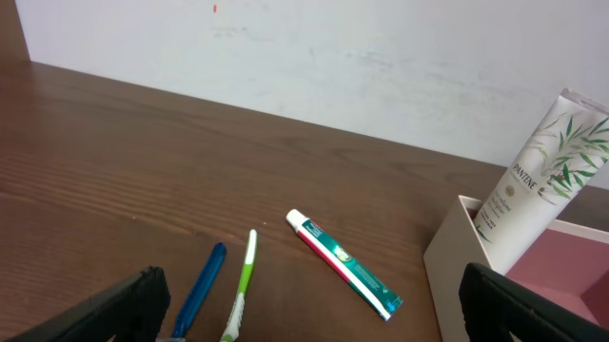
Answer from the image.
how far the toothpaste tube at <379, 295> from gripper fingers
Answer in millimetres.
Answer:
about 219 millimetres
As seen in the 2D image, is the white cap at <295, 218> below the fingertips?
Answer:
no
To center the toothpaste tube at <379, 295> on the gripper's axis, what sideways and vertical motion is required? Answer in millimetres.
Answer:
right by 67 millimetres, then down by 157 millimetres
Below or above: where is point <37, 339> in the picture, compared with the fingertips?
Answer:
below
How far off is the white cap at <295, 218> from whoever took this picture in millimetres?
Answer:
about 342 millimetres
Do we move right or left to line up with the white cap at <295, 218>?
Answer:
left
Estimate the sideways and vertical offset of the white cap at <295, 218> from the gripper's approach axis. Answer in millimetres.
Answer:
left by 13 millimetres, then down by 124 millimetres
